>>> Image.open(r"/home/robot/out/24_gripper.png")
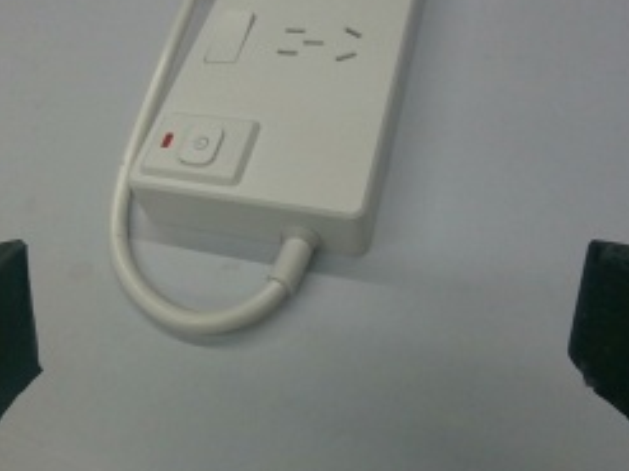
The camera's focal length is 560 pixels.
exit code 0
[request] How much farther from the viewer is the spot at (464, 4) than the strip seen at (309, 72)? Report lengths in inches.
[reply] 1.9 inches.
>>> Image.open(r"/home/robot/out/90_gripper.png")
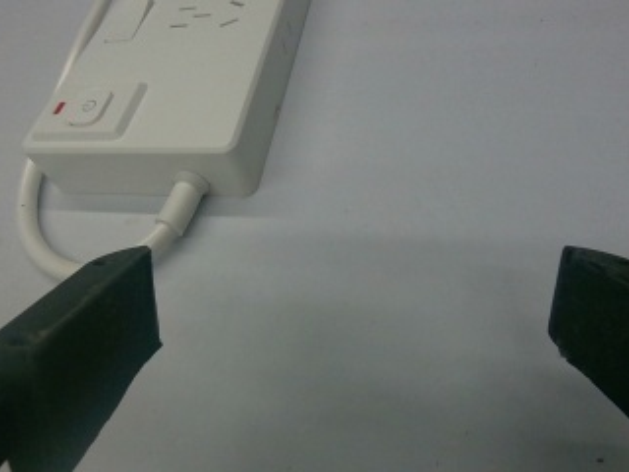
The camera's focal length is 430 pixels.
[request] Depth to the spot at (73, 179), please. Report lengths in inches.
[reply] 6.4 inches.
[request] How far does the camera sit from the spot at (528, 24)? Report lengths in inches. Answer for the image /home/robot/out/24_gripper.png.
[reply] 9.7 inches.
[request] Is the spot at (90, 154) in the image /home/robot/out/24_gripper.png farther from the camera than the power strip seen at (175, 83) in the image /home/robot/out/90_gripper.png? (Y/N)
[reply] Y.
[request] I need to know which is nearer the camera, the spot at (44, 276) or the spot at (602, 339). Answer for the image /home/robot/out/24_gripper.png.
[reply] The spot at (602, 339).
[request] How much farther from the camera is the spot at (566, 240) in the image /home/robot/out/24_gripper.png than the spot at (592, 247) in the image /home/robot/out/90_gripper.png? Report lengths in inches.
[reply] 2.6 inches.
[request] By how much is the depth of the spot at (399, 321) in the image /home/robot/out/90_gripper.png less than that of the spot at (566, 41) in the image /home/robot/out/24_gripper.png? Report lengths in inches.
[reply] 4.6 inches.
